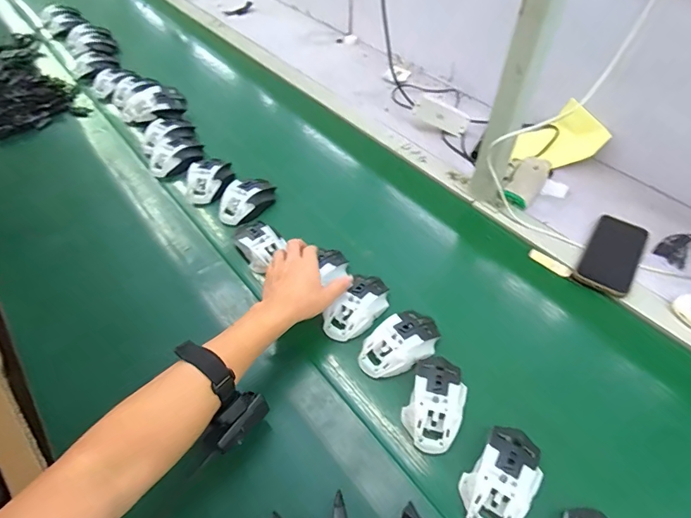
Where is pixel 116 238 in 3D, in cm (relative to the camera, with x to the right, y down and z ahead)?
(-42.6, -3.6, 78.9)

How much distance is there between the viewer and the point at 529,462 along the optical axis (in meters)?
0.417

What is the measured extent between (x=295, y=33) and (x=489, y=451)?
3.880ft

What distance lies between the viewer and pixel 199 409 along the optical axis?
1.290 feet

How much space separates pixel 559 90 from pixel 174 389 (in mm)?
769

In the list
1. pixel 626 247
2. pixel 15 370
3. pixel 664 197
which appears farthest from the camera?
pixel 15 370

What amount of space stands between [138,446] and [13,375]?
2.521 ft

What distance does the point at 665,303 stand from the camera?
0.585 m

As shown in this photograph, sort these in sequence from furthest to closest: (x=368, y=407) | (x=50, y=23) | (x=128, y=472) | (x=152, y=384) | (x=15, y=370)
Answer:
(x=50, y=23) → (x=15, y=370) → (x=368, y=407) → (x=152, y=384) → (x=128, y=472)

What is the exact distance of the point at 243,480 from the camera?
44.5 cm

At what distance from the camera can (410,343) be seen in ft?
1.703

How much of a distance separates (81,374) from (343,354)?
28.95 inches

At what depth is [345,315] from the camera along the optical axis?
0.565 m

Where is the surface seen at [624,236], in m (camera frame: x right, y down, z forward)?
(0.441, -0.034, 0.663)

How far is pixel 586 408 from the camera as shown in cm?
92.5

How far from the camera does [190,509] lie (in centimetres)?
42.0

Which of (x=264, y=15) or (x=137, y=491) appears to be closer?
(x=137, y=491)

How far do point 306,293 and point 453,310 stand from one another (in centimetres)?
74.5

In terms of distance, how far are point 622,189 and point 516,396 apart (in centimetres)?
53.4

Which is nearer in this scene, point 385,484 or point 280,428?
point 385,484

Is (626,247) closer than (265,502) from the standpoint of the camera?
No

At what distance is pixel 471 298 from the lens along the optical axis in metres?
1.098

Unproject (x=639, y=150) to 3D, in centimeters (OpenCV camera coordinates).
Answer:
(51.0, -18.5, 74.3)
